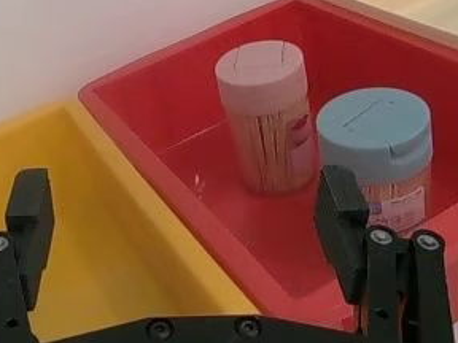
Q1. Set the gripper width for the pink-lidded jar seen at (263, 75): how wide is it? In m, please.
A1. 0.04

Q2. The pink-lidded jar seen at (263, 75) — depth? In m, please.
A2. 0.34

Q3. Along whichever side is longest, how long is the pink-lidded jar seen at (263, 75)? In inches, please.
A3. 4

